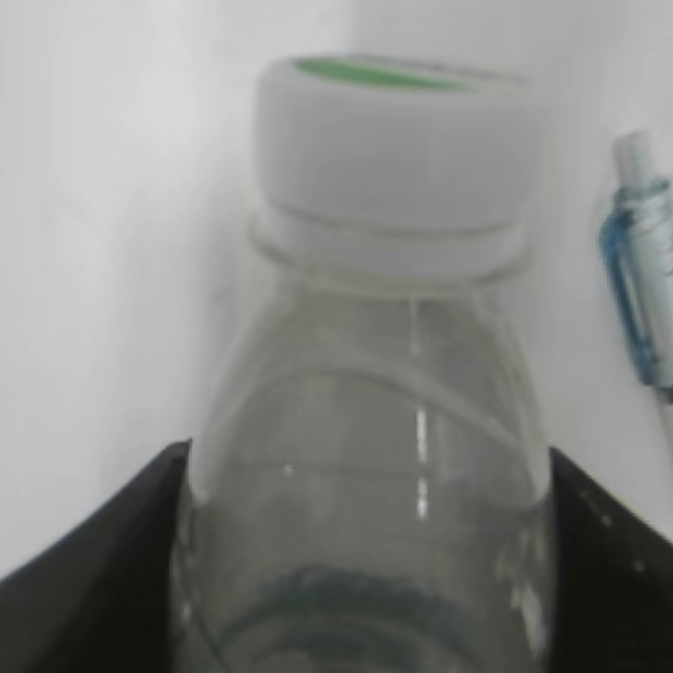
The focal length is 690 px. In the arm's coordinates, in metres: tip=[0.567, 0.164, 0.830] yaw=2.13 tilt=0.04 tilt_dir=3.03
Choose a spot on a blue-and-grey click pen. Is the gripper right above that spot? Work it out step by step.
Blue-and-grey click pen: pixel (642, 248)
Spot straight below the gripper: (350, 372)
Gap right in the image ≈ 0.063 m
Gap up in the image ≈ 0.034 m
Image right, in the arm's axes = (cos(yaw), sin(yaw)) = (cos(2.13), sin(2.13)) = (-0.531, 0.848)
Image up, in the arm's axes = (-sin(yaw), cos(yaw)) = (-0.848, -0.531)
Move = gap right × image right + gap up × image up = 0.063 × (-0.531, 0.848) + 0.034 × (-0.848, -0.531) = (-0.062, 0.035) m
Target = tip + move = (0.567, 0.164) + (-0.062, 0.035) = (0.505, 0.199) m
Length of the move = √((-0.062)² + 0.035²) = 0.071 m
Lined up (within 0.02 m)? 0.071 ≥ 0.02, so no
